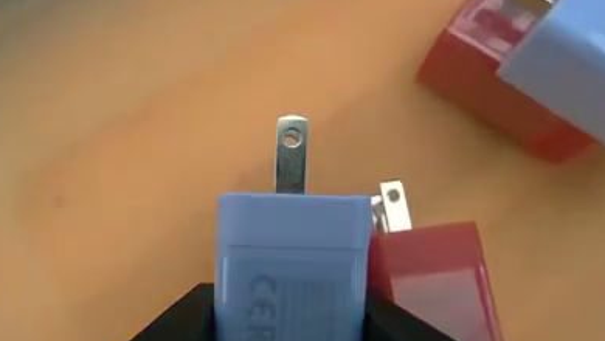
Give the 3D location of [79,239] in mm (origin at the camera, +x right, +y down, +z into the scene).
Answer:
(-72, 22, 153)

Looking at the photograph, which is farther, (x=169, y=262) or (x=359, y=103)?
(x=359, y=103)

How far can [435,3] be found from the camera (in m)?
0.20

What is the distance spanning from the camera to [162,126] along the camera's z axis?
0.17 meters

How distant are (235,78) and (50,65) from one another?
63 millimetres

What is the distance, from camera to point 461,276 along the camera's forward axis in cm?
11.6

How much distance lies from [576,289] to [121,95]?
159mm

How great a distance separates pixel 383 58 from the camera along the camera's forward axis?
187 millimetres

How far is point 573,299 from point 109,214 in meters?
0.15

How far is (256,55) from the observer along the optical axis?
0.597 ft

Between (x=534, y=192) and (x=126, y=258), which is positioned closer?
(x=126, y=258)

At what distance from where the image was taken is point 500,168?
0.579ft

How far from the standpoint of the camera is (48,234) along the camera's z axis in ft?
0.50

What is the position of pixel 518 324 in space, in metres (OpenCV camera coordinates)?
(0.065, 0.047, 0.159)

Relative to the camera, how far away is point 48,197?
15.6 centimetres

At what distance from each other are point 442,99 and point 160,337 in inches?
5.46

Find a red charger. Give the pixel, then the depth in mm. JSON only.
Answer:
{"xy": [436, 290], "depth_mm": 115}

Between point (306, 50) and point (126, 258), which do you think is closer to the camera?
point (126, 258)
